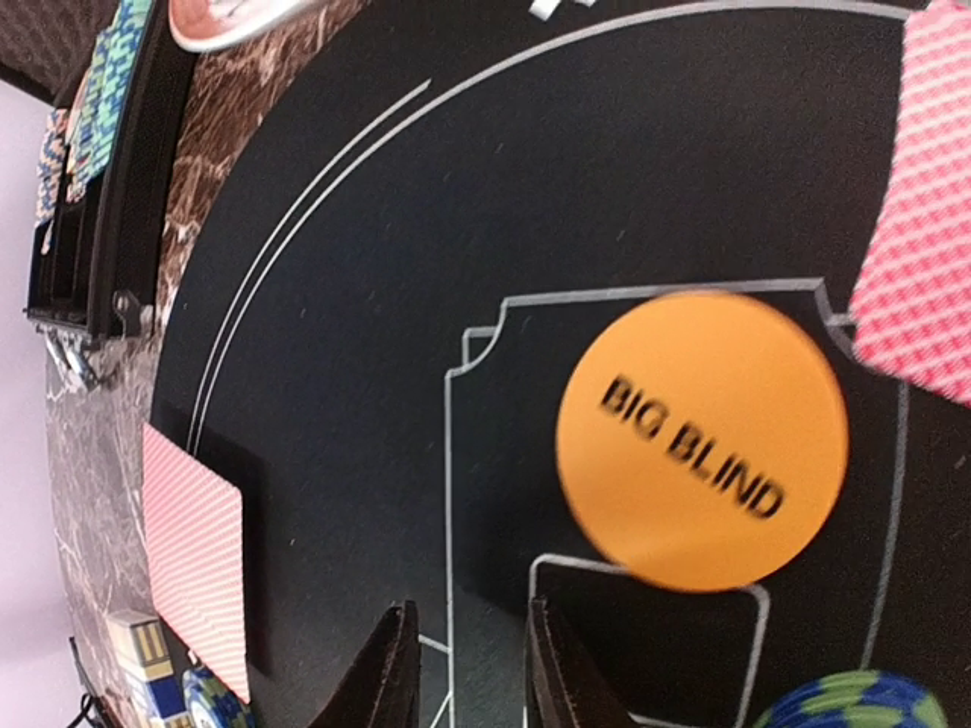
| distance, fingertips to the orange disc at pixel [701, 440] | 0.06 metres |
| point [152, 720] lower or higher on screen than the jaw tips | lower |
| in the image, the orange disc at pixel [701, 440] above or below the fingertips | above |
